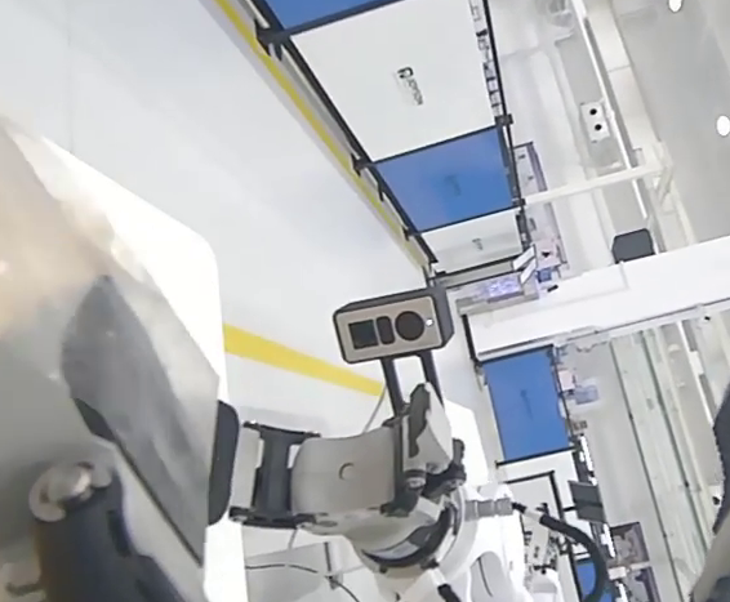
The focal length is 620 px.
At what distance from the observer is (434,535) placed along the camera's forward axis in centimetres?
32.8

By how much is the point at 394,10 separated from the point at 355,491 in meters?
3.247

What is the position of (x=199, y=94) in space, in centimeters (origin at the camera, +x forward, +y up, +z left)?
(246.9, 80.8, 64.4)

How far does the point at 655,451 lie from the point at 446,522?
709.1 cm

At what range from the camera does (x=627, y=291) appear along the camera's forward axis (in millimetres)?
5696

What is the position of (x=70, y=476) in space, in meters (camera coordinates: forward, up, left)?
(0.081, -0.022, 0.037)

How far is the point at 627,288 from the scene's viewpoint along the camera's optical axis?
224.34 inches

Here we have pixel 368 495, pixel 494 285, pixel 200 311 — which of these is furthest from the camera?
pixel 494 285

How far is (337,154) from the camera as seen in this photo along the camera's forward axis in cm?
414.4

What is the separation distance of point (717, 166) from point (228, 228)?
586.8 centimetres

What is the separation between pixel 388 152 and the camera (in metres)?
4.331

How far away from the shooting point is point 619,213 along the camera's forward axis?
22.092ft

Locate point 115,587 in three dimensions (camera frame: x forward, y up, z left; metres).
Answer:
(0.074, -0.033, 0.029)

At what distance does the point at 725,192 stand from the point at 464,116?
384.0 centimetres

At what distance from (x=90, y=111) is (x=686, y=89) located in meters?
6.516

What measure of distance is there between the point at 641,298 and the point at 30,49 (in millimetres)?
5360

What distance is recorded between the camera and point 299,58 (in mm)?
3390

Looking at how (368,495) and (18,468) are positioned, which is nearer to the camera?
(18,468)

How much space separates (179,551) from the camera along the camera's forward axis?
0.089 m

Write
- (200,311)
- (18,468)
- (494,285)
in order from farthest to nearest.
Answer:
(494,285) > (200,311) > (18,468)

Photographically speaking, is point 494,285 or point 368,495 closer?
point 368,495

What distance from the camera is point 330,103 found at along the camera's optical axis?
378.9cm
